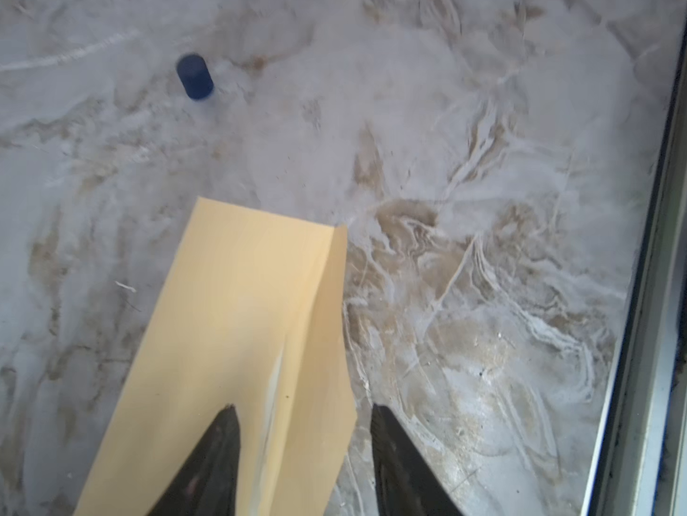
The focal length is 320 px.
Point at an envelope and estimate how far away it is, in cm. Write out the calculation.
Position in the image: (243, 322)
Edges: (141, 344), (353, 428)
Size in pixels = √((353 − 141)² + (428 − 344)²) = 228 px
Physical size ≈ 14.8 cm
Distance from the camera = focal length × physical size ÷ size in pixels = 320 × 14.8 ÷ 228 = 20.8 cm
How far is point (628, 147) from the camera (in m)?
0.245
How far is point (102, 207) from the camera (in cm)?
25.3
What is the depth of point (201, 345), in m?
0.213
